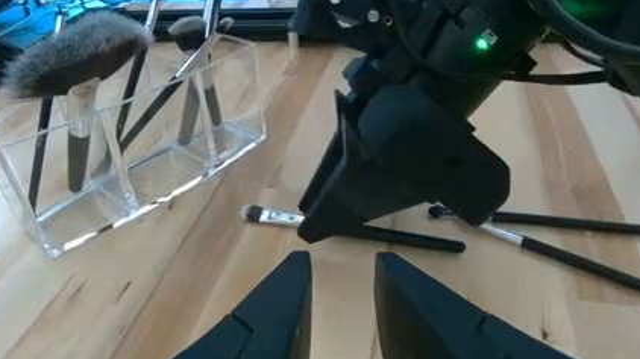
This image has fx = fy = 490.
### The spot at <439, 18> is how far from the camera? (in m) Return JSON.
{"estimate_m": 0.210}

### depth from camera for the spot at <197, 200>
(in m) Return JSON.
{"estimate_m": 0.341}

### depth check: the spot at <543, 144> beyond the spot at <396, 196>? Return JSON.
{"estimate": true}

